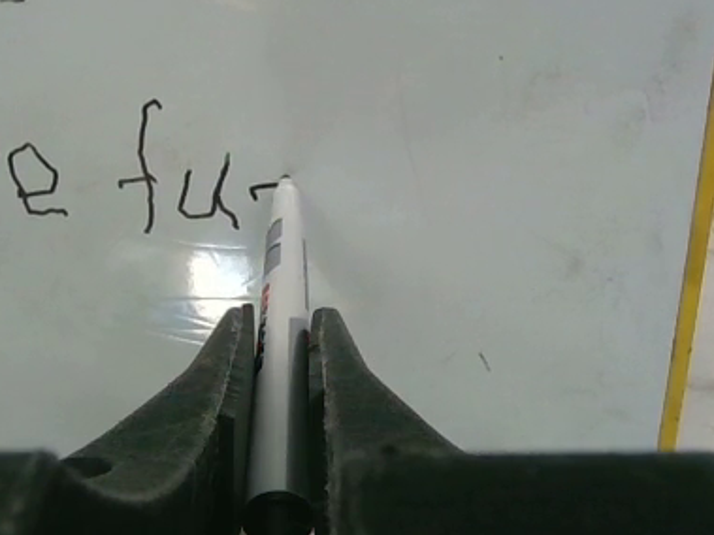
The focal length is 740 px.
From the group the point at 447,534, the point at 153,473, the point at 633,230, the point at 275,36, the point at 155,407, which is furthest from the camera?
the point at 633,230

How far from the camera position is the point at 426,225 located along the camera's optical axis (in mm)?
227

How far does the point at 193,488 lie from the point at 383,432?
24 millimetres

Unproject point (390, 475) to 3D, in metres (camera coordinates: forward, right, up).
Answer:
(0.036, 0.002, -0.010)

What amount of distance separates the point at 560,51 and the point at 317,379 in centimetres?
14.3

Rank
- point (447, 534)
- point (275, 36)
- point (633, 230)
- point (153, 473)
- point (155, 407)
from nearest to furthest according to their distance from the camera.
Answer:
point (447, 534)
point (153, 473)
point (155, 407)
point (275, 36)
point (633, 230)

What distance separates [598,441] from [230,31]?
0.181m

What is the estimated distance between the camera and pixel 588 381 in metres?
0.250

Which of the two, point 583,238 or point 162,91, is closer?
point 162,91

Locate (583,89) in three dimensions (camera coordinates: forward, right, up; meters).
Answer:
(0.213, 0.065, 0.051)

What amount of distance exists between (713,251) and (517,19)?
20.8 centimetres

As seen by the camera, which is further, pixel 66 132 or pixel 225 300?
pixel 225 300

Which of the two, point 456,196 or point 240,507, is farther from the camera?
point 456,196

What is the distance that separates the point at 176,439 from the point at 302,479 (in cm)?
2.3

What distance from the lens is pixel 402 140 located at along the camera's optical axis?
0.217 m

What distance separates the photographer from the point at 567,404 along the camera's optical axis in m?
0.253

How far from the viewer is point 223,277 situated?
231 mm

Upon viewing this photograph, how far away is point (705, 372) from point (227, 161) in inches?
9.12

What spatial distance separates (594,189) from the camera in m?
0.225

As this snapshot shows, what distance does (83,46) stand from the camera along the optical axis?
20.3 centimetres

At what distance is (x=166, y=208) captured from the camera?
22.2 cm

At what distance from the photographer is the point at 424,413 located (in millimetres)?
252

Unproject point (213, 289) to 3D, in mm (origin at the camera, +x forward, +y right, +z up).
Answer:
(232, -45, -7)
